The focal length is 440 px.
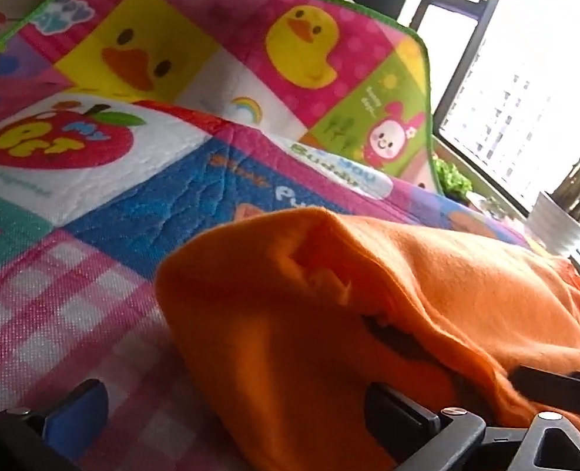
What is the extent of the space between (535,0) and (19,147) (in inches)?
119.12

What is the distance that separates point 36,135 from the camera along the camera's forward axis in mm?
299

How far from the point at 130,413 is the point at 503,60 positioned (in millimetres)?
3046

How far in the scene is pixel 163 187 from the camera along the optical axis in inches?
11.67

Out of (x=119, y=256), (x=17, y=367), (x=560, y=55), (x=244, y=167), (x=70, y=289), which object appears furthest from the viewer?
(x=560, y=55)

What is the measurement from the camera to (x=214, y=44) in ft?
1.994

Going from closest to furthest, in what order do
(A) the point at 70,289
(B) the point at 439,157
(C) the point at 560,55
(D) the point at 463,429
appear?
(D) the point at 463,429 → (A) the point at 70,289 → (C) the point at 560,55 → (B) the point at 439,157

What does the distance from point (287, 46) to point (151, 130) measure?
13.33 inches

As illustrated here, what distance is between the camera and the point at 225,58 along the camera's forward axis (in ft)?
1.999

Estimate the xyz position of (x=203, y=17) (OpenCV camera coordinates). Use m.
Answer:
(-0.121, -0.336, 0.604)

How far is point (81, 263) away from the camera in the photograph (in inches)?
7.82

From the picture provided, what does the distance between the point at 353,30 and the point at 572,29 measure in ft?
7.658

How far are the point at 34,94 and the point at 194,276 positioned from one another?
0.393m

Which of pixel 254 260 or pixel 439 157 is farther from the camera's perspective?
pixel 439 157

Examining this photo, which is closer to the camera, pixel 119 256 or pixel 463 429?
pixel 463 429

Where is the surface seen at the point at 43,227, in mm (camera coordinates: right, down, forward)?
(-131, -7, 210)

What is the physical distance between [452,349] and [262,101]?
0.548 m

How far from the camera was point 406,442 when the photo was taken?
10.9cm

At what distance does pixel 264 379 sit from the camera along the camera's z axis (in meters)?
0.163

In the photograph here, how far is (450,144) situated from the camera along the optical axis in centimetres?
283.8

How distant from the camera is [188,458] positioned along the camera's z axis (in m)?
0.140

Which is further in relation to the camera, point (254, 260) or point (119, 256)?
point (119, 256)

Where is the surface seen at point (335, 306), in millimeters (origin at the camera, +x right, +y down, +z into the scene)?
(18, 27, 170)
